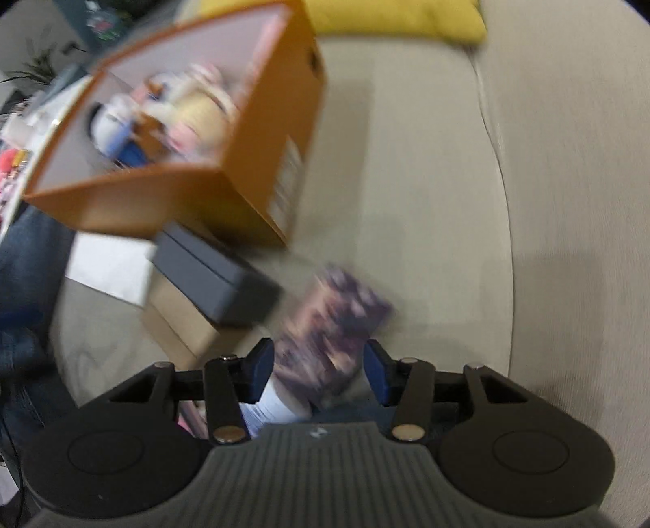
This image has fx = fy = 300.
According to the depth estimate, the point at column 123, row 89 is 287 mm from the camera.
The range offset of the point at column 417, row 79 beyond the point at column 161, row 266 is 101 mm.
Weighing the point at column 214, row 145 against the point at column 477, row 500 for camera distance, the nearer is the point at column 477, row 500.
